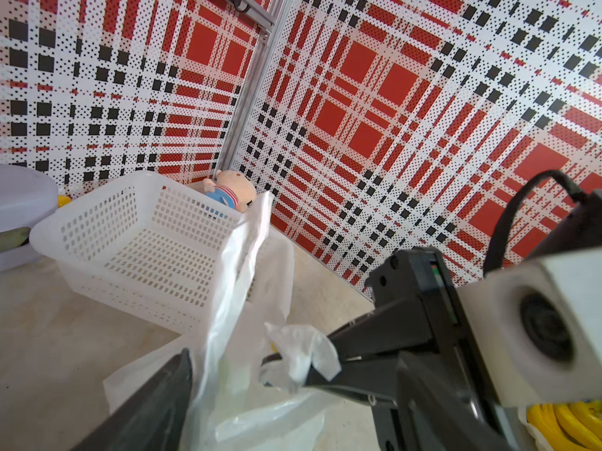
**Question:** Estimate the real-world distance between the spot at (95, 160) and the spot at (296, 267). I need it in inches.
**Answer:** 20.0in

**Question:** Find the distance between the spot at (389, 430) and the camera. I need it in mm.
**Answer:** 148mm

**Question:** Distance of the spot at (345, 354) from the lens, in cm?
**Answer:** 12.0cm

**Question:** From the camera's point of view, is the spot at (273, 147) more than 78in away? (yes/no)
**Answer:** No

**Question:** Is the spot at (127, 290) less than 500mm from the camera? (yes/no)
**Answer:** Yes

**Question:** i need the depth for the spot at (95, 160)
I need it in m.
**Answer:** 0.508m

